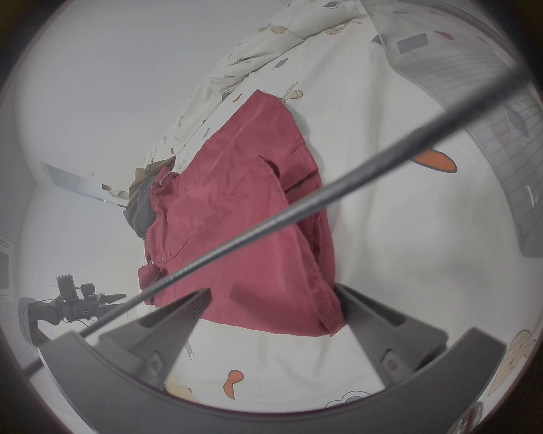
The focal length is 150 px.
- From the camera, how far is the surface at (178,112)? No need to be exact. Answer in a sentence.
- It's about 82 centimeters away.
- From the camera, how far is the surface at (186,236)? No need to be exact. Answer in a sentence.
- It's about 25 centimeters away.
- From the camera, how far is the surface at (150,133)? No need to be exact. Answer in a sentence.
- It's about 92 centimeters away.
